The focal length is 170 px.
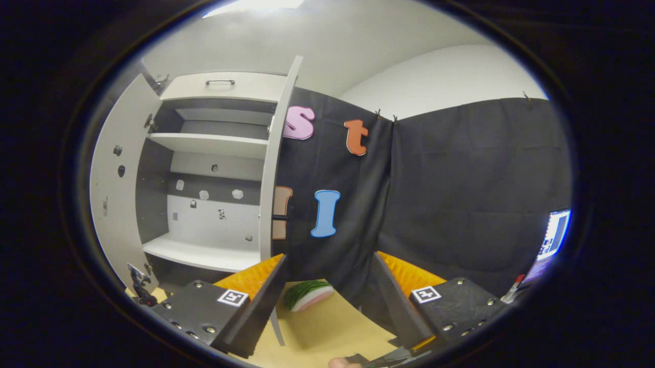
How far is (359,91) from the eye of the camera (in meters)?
1.73

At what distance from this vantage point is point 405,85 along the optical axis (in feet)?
3.73

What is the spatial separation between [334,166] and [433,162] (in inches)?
22.61

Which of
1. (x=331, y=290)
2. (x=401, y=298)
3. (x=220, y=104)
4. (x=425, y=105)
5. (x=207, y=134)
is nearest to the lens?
(x=401, y=298)

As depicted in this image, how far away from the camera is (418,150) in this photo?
0.88 meters

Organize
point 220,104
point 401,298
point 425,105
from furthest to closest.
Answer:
1. point 425,105
2. point 220,104
3. point 401,298

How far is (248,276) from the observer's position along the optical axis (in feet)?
0.32

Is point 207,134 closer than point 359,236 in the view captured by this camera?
Yes

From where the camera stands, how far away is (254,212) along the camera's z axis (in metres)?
0.69

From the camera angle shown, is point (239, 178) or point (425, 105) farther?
point (425, 105)

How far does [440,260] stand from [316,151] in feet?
3.15

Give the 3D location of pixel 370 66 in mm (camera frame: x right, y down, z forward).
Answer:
(497, -1554, 1402)

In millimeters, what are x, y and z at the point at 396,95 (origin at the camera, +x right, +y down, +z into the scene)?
(637, -940, 1228)

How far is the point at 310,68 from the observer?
5.049 ft

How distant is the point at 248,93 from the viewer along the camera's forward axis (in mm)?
401

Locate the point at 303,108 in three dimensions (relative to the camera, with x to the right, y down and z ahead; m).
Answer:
(-0.133, -0.471, 0.812)

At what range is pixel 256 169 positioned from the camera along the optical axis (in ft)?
2.24

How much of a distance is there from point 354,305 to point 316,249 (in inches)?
32.93

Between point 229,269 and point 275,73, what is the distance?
784 mm

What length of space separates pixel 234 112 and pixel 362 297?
1698 millimetres

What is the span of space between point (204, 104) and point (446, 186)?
1152 millimetres

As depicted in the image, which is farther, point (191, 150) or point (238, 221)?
point (238, 221)

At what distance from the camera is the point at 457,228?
0.61m
